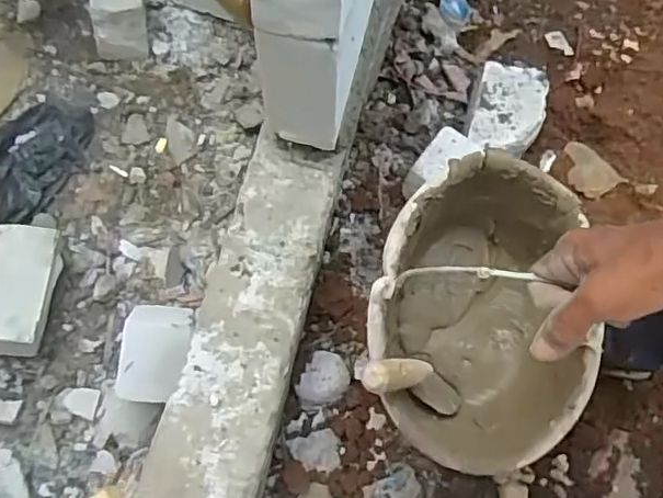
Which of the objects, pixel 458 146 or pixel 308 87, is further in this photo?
pixel 458 146

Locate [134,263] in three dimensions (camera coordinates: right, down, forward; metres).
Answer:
(-0.363, 0.027, 1.180)

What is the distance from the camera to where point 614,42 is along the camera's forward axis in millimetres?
1290

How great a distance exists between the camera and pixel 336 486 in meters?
0.90

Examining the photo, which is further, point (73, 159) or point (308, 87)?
point (73, 159)

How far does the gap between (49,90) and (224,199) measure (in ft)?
1.41

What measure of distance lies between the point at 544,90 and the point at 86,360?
3.041 ft

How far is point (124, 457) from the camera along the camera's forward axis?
1056 millimetres

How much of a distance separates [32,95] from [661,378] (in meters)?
1.29

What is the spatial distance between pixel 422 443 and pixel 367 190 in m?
0.52

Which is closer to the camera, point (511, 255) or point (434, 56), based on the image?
point (511, 255)

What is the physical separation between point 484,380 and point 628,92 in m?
0.77

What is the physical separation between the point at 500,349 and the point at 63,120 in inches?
38.71

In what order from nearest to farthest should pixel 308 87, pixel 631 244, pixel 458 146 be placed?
pixel 631 244, pixel 308 87, pixel 458 146

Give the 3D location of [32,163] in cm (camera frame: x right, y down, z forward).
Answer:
(-57.4, -16.3, 124.2)

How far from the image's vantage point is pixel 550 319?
1.338 ft

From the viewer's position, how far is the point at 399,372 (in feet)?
1.98

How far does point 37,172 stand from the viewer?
123.6cm

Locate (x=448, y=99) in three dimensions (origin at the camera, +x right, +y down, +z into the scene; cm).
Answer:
(22.8, -29.1, 120.4)

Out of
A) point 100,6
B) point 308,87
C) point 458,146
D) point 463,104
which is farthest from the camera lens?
point 100,6

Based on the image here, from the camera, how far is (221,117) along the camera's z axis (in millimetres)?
1350

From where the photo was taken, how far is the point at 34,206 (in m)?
1.21

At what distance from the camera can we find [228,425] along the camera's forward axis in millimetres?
768
